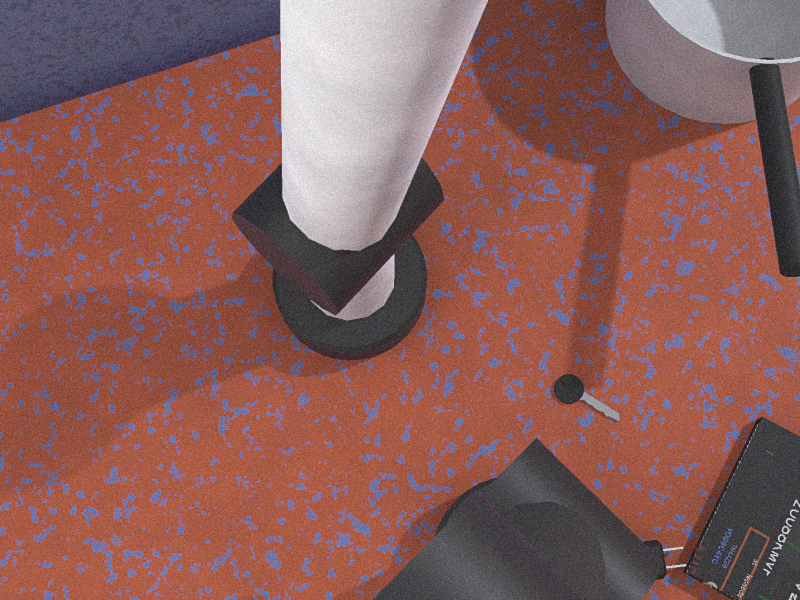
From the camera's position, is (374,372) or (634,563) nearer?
(634,563)

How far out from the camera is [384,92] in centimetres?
38.1

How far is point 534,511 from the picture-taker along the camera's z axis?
55.8 centimetres

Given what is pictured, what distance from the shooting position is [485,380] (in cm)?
85.4

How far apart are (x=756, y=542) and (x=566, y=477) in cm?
27.0

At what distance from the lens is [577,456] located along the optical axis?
83.8cm

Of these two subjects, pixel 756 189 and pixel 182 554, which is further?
pixel 756 189

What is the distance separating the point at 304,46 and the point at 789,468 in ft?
1.965

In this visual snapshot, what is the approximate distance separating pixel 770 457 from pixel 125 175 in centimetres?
56.4

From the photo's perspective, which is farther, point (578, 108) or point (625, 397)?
point (578, 108)

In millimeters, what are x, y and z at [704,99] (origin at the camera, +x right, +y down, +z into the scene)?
(246, -162, 871)

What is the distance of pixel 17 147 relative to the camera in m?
0.904

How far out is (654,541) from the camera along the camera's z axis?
0.804m

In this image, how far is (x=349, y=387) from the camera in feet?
2.796

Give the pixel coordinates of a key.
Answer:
(577,393)

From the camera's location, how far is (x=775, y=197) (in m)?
0.754

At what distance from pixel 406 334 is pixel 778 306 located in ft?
0.990

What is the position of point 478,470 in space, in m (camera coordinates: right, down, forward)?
(0.061, 0.132, 0.836)
